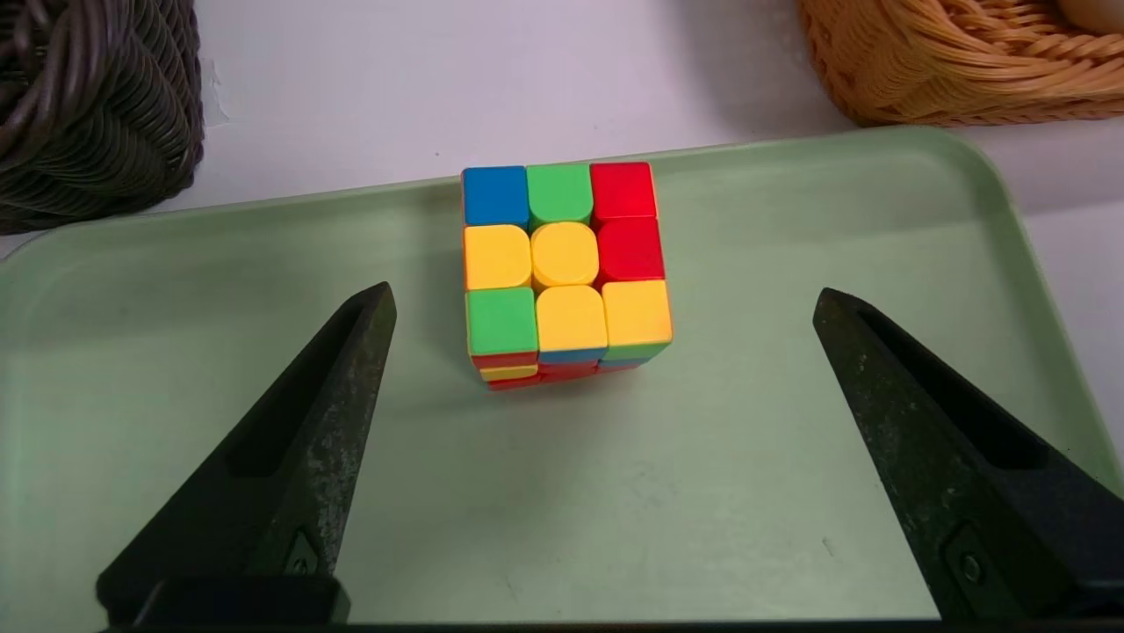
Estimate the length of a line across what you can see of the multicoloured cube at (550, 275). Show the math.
True size ≈ 5.5 cm
Endpoints: (465, 280), (664, 269)
Apparent size = sqrt((664 - 465)^2 + (280 - 269)^2) = 199 px
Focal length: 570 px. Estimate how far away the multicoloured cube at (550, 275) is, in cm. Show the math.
Distance from the camera = focal length * true size / apparent size = 570 * 5.5 / 199 = 15.8 cm
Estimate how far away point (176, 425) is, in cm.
19.1
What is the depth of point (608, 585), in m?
0.187
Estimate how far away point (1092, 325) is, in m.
0.227
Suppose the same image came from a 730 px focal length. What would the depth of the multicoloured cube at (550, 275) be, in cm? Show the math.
Distance from the camera = focal length * true size / apparent size = 730 * 5.5 / 199 = 20.2 cm
